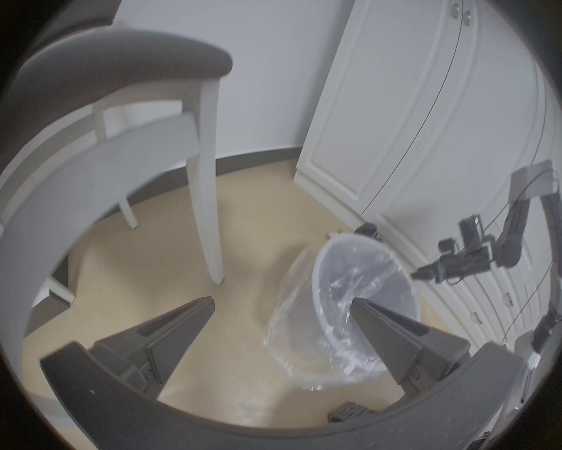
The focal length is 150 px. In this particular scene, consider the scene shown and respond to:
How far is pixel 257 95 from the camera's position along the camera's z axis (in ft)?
1.71

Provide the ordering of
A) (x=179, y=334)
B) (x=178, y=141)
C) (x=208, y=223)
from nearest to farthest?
1. (x=179, y=334)
2. (x=178, y=141)
3. (x=208, y=223)

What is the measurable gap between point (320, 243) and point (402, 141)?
47.7cm

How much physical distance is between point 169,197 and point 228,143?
34.6 centimetres

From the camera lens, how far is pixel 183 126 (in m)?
0.10

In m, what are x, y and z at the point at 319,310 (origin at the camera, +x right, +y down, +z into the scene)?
(0.048, 0.105, 0.167)

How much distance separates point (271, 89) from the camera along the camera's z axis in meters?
0.54

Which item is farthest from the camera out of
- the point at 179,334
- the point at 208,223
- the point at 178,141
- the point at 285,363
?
the point at 285,363

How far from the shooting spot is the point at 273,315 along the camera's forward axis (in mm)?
358

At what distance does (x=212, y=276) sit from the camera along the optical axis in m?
0.34

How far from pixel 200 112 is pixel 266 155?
79.6cm

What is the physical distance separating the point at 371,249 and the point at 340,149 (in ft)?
1.50

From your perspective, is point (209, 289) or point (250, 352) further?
point (209, 289)

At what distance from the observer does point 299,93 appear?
0.65 m

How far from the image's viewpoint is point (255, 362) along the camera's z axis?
0.27m

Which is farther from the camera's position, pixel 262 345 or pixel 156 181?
pixel 156 181

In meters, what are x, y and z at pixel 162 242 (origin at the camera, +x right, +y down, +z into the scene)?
(-0.376, 0.053, 0.402)

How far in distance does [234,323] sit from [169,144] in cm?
38.1

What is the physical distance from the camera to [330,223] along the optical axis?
2.195 feet

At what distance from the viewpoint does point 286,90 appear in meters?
0.58

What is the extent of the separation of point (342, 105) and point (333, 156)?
0.21 metres

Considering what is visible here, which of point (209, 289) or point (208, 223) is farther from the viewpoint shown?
point (209, 289)

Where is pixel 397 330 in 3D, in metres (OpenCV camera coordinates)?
(0.052, 0.046, 0.047)
